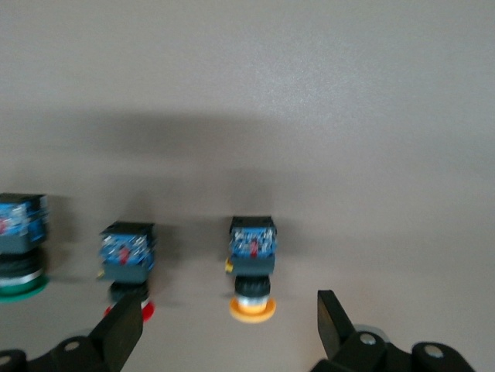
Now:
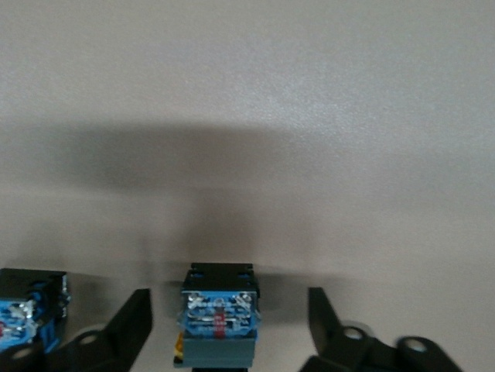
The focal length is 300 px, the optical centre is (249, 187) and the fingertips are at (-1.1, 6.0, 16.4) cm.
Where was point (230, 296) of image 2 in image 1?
[259, 232]
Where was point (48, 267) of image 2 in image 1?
[143, 221]
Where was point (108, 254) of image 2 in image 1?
[180, 212]
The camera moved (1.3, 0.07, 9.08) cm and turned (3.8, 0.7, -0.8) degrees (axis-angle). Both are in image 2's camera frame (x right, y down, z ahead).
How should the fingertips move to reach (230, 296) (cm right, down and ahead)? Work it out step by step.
Match in image 1: (259, 232)
Lens distortion: small
With the camera's turn undone = (259, 232) rotated by (-3.8, -0.7, 0.8) degrees = (255, 253)
Parallax in y = 253 - 296 = -43 px
Pixels from centre = 253 - 187 = 66 px
Depth = (focal length * move down - pixels from centre * move ahead) / parallax = (300 * 0.07 - 66 * 9.08) / (-43) = (21 - 599.28) / (-43) = -578.28 / (-43) = 13.4 cm
Right of the camera = (x - centre x) * depth / focal length = (230 - 249) * 13.4 / 300 = -0.8 cm
Down from the camera = (y - centre y) * depth / focal length = (296 - 187) * 13.4 / 300 = 4.9 cm
Offset = (right, down, depth) - fingertips = (-0.8, 4.9, 13.4) - (-1.1, 6.0, 16.4) = (0.3, -1.1, -3.0) cm
If I closed now, would that point be between the fingertips? maybe
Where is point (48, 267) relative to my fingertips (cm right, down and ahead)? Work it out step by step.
Match in image 1: (143, 221)
Lens distortion: small
With the camera's turn undone = (143, 221) rotated by (-3.8, -0.7, 0.8) degrees = (137, 240)
Parallax in x = 137 - 48 = 89 px
Pixels from centre = 137 - 249 = -112 px
Depth = (focal length * move right - pixels from centre * move ahead) / parallax = (300 * 1.3 - (-112) * 9.08) / 89 = (390 - (-1016.96)) / 89 = 1406.96 / 89 = 15.8 cm
Right of the camera = (x - centre x) * depth / focal length = (48 - 249) * 15.8 / 300 = -10.6 cm
Down from the camera = (y - centre y) * depth / focal length = (267 - 187) * 15.8 / 300 = 4.2 cm
Offset = (right, down, depth) - fingertips = (-10.6, 4.2, 15.8) - (-1.1, 6.0, 16.4) = (-9.5, -1.8, -0.6) cm
If I closed now, would that point be between the fingertips? no
